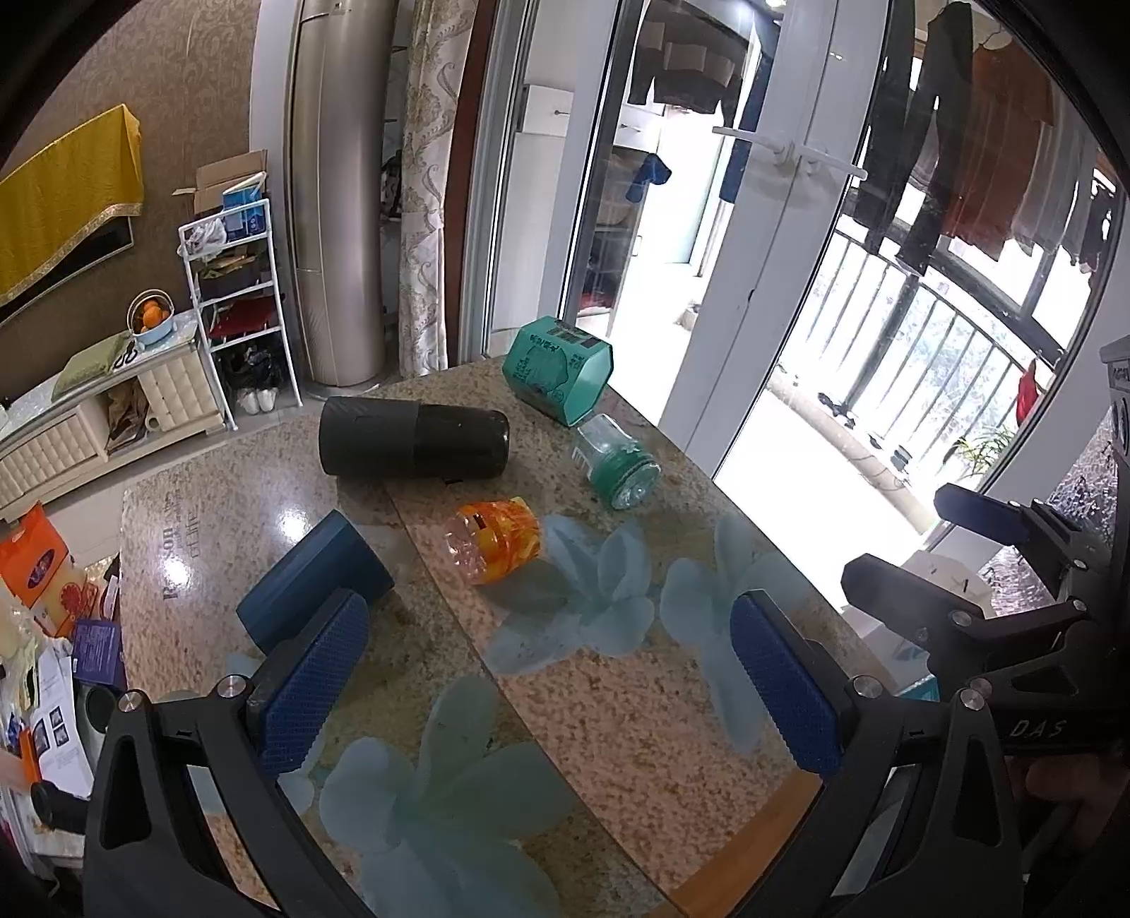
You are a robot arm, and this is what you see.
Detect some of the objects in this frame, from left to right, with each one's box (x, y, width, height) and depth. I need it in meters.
- black cylindrical bottle: [319, 397, 190, 83], 0.354 m
- orange plastic bottle: [446, 497, 95, 88], 0.308 m
- white cabinet: [521, 85, 142, 68], 1.128 m
- clear jar with green lid: [572, 414, 89, 96], 0.391 m

